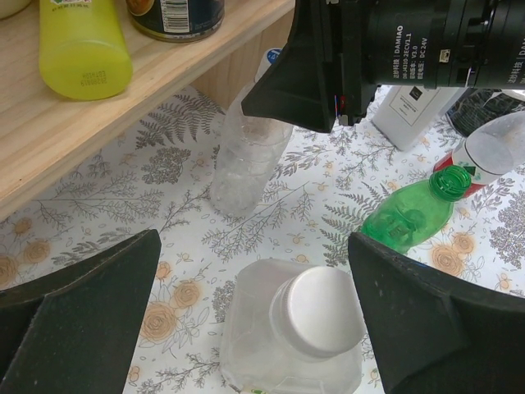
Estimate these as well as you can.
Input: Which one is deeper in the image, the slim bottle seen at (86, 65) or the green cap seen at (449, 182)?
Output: the green cap
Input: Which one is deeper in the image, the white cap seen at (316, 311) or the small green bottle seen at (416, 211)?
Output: the small green bottle
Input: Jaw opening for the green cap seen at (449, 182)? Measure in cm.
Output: about 3.3 cm
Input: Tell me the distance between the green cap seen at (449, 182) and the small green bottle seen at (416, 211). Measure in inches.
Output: about 1.6 in
